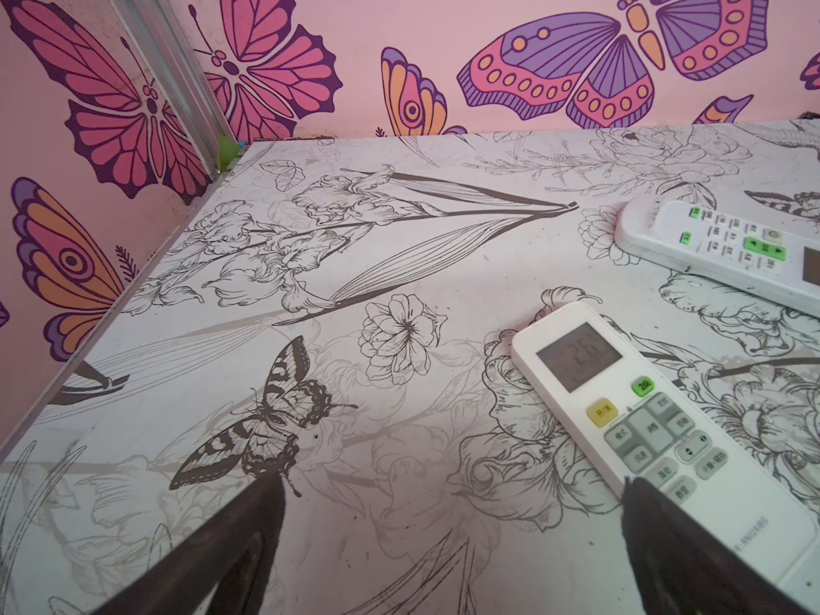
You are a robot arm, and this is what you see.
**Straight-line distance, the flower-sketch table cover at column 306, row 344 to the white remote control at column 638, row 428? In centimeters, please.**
18.8 cm.

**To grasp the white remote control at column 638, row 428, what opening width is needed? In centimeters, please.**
5.6 cm.

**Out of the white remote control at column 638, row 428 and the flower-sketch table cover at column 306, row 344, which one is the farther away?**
The flower-sketch table cover.

